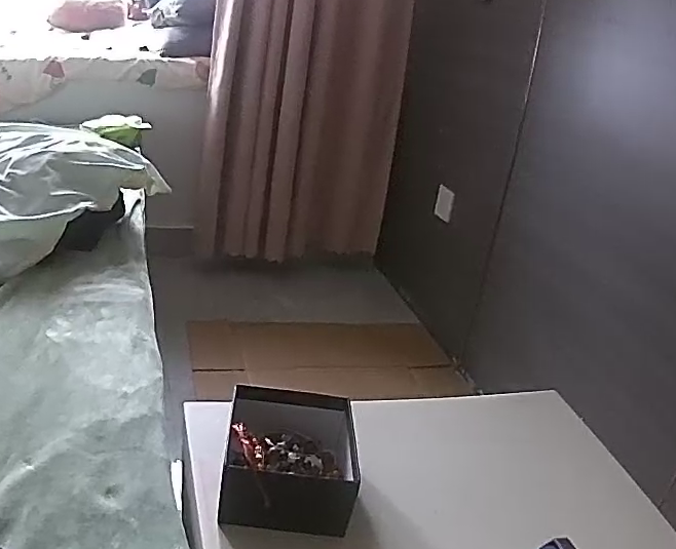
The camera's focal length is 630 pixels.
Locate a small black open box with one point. (290, 474)
